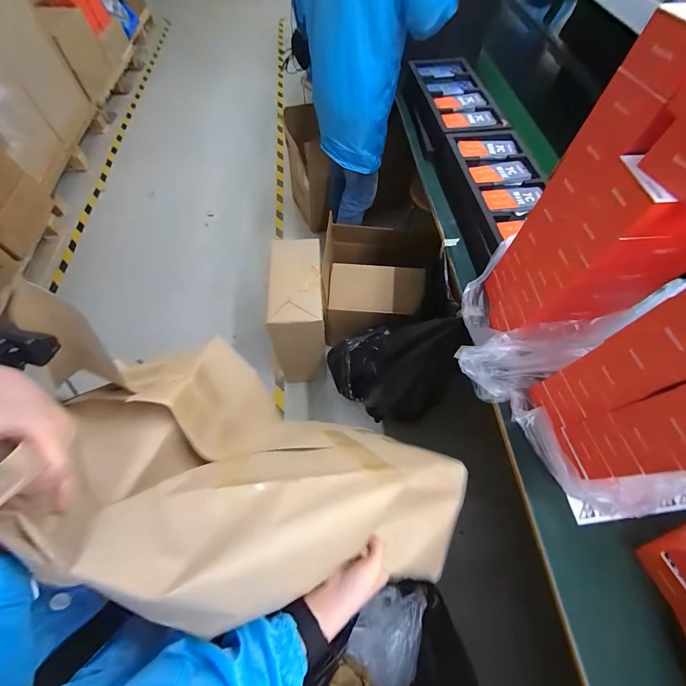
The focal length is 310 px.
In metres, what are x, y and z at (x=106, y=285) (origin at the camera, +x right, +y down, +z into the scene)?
(-1.453, -0.355, 1.927)

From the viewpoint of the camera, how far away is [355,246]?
142.8 cm

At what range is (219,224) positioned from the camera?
7.515 feet

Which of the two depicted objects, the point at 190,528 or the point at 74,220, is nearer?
the point at 190,528

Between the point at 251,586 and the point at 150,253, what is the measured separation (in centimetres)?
234.1

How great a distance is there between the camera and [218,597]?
31.0 centimetres

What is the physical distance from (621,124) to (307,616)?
2.459 feet

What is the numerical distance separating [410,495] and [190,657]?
1.057 feet

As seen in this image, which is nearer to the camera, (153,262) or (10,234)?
(10,234)

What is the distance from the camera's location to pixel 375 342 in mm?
1033

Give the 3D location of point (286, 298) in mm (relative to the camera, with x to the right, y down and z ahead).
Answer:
(-187, -146, 1040)

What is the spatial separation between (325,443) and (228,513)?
9.51 inches

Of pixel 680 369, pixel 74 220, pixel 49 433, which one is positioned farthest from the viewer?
pixel 74 220

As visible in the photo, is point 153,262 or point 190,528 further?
point 153,262

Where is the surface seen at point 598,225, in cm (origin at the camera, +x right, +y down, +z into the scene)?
(36.4, -16.7, 44.8)

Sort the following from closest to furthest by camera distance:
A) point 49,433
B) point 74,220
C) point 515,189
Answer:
point 49,433 → point 515,189 → point 74,220

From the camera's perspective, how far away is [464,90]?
1110 mm

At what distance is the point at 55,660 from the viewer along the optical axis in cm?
32.7

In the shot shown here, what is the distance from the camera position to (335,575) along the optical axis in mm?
408

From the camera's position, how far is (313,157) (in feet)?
5.51

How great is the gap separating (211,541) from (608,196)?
65.2 cm

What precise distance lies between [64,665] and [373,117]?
1482 mm

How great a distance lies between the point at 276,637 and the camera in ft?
1.11
